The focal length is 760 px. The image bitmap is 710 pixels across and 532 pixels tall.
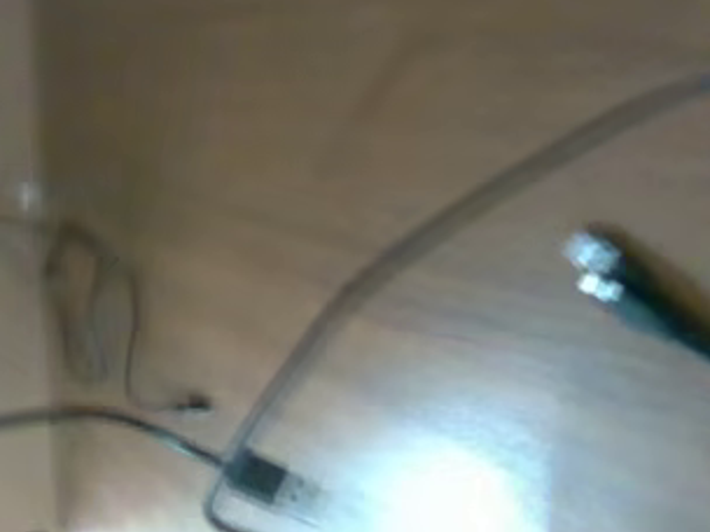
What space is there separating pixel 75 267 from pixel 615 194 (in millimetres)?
578

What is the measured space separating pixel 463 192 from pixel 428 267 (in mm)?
43

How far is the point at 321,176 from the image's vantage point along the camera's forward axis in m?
0.44

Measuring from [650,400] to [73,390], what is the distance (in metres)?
0.64

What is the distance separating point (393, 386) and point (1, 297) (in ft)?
1.80

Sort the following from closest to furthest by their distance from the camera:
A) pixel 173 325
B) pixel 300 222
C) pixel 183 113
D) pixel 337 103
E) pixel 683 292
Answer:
pixel 683 292, pixel 337 103, pixel 300 222, pixel 183 113, pixel 173 325

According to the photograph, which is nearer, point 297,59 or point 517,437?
point 517,437

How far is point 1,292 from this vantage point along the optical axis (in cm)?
79.5

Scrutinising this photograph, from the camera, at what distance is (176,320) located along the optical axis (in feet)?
1.94

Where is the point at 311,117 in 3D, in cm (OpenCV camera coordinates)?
(-2.4, -8.4, 43.8)

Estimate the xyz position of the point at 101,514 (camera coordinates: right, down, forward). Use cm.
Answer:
(-25.1, 24.8, 75.4)

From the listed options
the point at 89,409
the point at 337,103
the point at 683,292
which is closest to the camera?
the point at 683,292

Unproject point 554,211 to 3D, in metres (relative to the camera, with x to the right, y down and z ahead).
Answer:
(0.084, -0.023, 0.317)

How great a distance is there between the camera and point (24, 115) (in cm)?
77.8

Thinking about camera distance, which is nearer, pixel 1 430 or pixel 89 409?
pixel 89 409

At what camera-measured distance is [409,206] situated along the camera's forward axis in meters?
0.38

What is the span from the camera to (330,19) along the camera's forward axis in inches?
16.48

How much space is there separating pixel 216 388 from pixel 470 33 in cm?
32.1

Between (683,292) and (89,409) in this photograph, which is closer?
(683,292)

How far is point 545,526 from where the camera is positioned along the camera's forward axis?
33.2cm

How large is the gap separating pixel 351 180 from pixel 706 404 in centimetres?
21.9

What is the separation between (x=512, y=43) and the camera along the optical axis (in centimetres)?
32.7

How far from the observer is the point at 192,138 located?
545 millimetres
